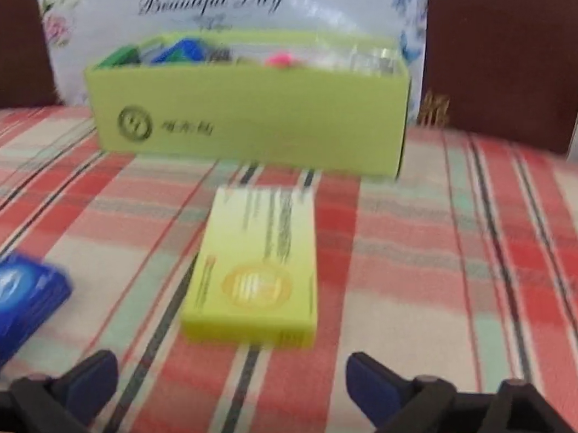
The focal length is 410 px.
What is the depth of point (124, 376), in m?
0.196
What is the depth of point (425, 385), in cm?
8.6
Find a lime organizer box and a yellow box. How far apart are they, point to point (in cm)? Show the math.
Lime organizer box: at (307, 117), depth ≈ 30.1 cm
Yellow box: at (252, 290), depth ≈ 21.0 cm
Offset across the image ≈ 13.6 cm
Depth offset = 30.1 - 21.0 = 9.1 cm
Straight-line distance = √(offset across the image² + depth offset²) = √(13.6² + 9.1²) = 16.4 cm
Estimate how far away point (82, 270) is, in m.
0.260
